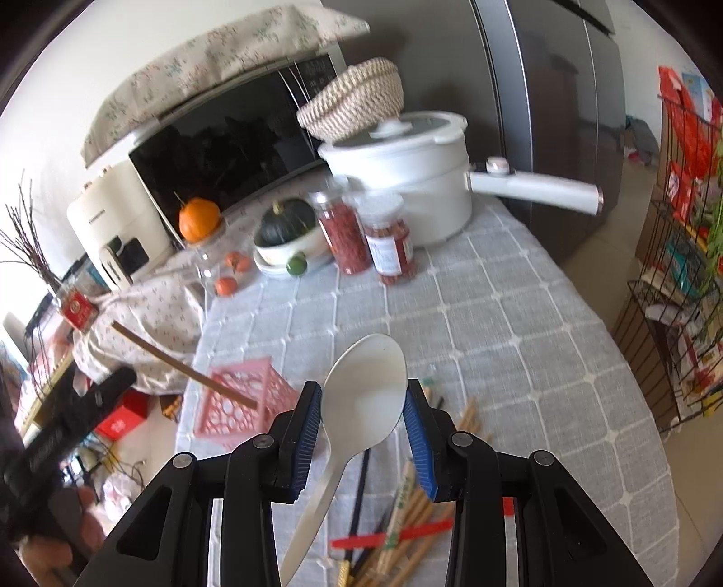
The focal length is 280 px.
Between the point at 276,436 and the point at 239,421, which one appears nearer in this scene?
the point at 276,436

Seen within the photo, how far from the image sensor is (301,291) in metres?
0.44

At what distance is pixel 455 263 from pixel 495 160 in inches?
6.53

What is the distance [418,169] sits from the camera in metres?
0.31

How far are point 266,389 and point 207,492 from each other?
0.16m

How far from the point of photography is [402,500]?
0.20m

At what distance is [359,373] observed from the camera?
5.04 inches

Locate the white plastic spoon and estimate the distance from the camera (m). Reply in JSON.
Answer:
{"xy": [364, 398], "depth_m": 0.125}

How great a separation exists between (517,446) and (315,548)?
0.21 m

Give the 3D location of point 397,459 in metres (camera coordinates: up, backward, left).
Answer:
(-0.134, -0.238, -0.032)

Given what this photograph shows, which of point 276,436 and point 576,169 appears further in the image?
point 576,169

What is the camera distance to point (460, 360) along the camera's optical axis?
0.29m

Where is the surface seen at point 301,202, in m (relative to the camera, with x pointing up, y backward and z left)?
(0.194, -0.433, 0.105)

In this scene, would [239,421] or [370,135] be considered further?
[370,135]

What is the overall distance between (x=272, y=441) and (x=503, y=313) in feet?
0.99

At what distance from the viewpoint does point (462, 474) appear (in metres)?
0.07

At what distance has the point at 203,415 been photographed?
21.2 centimetres

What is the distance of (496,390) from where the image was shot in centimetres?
25.1
